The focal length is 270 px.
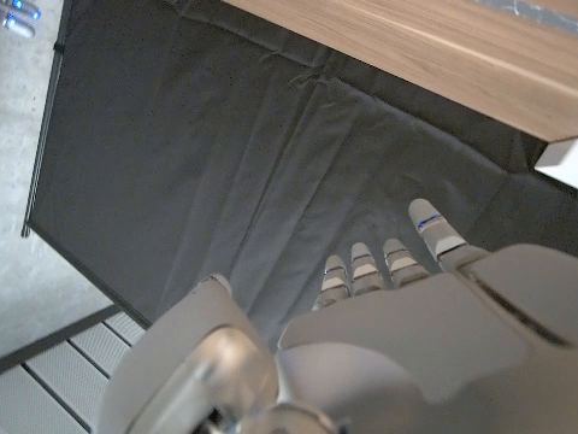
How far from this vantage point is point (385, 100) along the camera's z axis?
1.825 feet

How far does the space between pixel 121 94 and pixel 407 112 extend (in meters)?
0.764

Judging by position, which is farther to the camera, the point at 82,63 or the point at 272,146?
the point at 82,63

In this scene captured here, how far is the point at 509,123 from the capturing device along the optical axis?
0.495m

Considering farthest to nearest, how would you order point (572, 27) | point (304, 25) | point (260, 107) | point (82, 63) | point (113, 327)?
point (113, 327), point (82, 63), point (260, 107), point (304, 25), point (572, 27)

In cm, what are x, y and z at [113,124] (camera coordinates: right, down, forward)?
(-51.3, -24.6, 79.4)

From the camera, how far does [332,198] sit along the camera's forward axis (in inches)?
23.42

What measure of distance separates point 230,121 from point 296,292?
0.413 m

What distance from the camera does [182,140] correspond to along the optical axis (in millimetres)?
711

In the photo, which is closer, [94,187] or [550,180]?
[550,180]

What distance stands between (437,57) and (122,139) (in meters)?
0.800

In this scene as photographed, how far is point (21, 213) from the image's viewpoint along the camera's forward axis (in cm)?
104.2

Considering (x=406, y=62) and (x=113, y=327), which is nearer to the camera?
(x=406, y=62)

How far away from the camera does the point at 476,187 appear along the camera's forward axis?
1.705 feet

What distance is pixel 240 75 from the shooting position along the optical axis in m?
0.648

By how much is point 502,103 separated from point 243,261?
0.584 metres

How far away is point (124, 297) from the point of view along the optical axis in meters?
0.818

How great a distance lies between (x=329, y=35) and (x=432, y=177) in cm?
32.8

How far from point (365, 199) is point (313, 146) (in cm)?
15.7

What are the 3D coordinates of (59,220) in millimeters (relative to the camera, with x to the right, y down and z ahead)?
(-782, 11, 910)

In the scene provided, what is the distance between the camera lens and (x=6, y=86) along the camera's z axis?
33.22 inches

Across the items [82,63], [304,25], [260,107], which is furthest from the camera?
[82,63]

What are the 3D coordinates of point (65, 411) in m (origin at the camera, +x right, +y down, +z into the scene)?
(-1.061, 0.850, 1.229)
